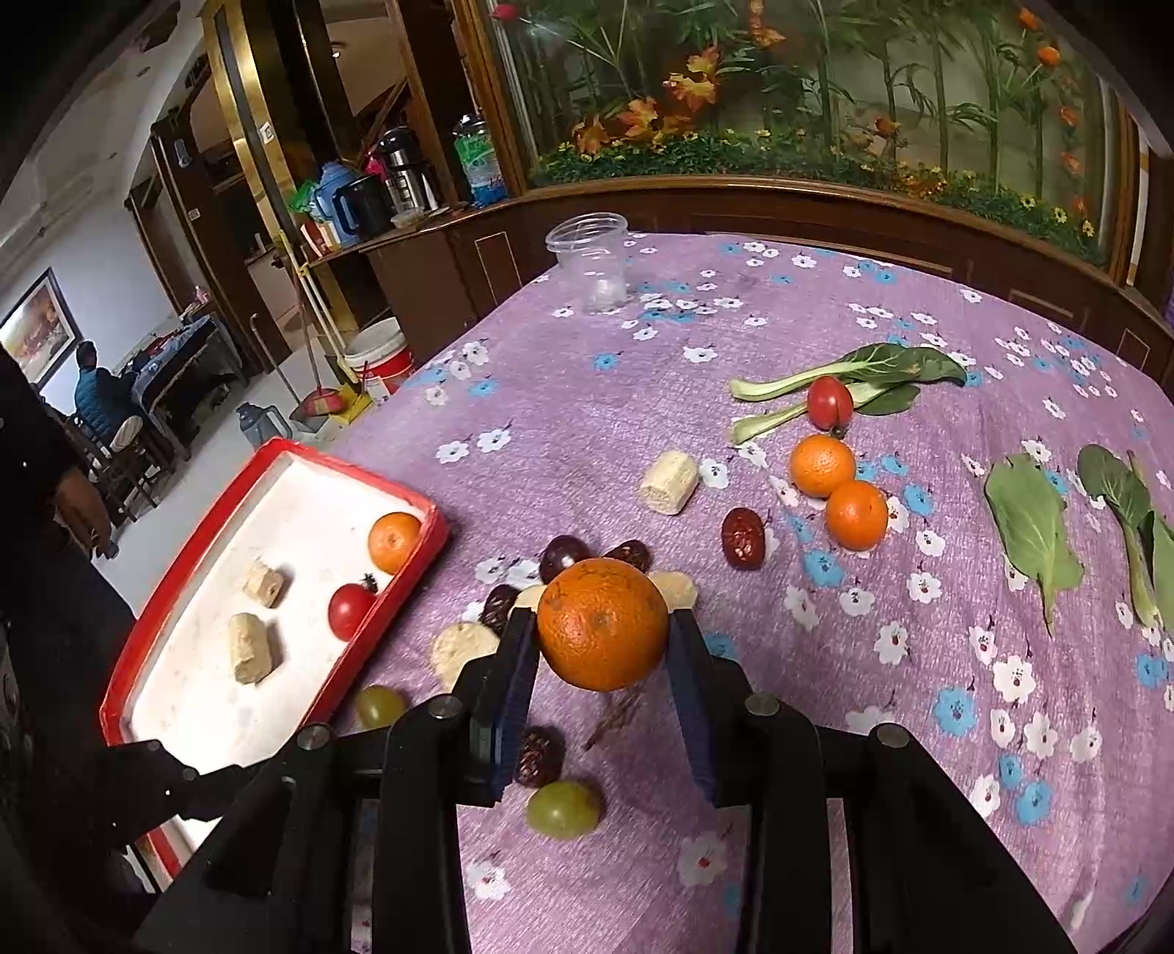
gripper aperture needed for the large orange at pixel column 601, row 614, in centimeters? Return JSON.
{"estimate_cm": 3.4}
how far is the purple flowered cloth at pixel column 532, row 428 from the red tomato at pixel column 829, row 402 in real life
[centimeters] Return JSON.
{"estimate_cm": 19.4}
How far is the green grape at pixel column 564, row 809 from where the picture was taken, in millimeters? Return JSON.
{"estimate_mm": 138}
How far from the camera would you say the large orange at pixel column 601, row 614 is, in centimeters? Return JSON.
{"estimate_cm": 10.9}
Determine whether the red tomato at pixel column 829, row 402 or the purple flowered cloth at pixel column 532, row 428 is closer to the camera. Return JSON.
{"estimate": "red tomato"}
